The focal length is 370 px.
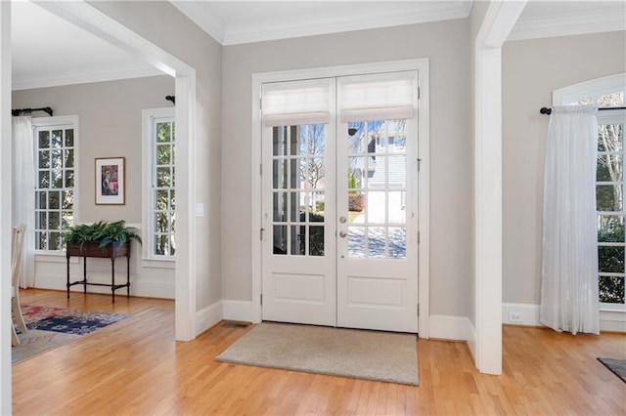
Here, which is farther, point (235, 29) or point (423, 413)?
point (235, 29)

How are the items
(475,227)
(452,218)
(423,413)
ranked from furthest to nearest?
(452,218)
(475,227)
(423,413)

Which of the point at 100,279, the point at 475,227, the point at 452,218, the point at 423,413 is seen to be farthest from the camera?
the point at 100,279

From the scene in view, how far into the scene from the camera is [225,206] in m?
3.94

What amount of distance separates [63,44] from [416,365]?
195 inches

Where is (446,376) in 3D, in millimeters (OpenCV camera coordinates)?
(954, 1205, 2650)

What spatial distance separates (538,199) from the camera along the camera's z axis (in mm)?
3701

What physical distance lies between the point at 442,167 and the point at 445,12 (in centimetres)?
139

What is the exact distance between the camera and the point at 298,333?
3498 mm

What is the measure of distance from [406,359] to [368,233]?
1180mm

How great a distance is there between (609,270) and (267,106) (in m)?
3.79

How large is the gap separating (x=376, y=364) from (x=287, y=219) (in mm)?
1645

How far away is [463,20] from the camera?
334 cm

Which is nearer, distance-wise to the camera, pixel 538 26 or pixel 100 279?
pixel 538 26

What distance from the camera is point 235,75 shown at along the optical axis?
3.91m

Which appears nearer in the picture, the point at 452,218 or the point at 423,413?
the point at 423,413

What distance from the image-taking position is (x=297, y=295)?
3.76 metres

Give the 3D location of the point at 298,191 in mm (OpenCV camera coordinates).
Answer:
(-144, -164, 3777)

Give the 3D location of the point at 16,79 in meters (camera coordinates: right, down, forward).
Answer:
(-4.29, -1.86, 5.36)

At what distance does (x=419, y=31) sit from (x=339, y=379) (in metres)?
3.07

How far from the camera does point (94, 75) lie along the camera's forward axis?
5.09 meters

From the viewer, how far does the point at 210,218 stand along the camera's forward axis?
12.2 ft

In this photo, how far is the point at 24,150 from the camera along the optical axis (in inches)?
212
